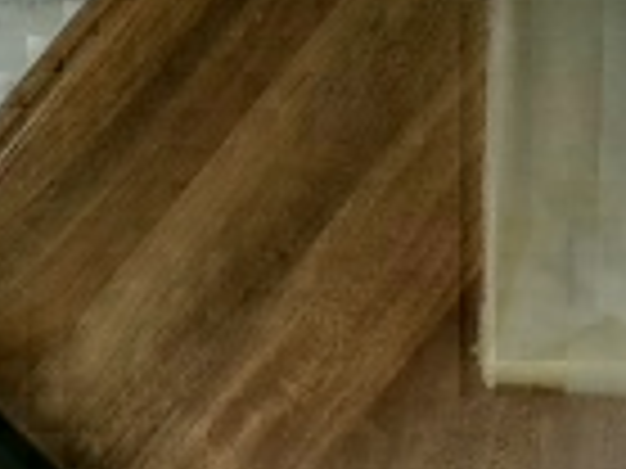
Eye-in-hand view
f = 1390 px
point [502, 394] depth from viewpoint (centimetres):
41
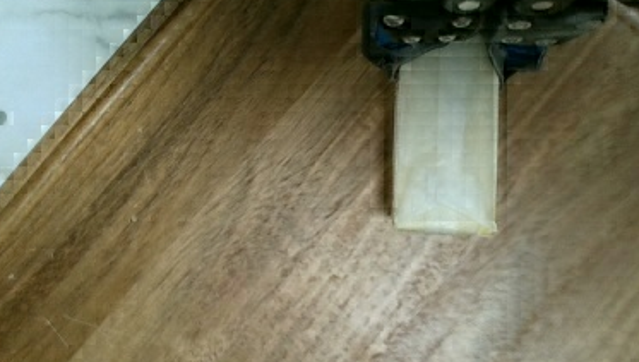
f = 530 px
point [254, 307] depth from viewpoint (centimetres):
20
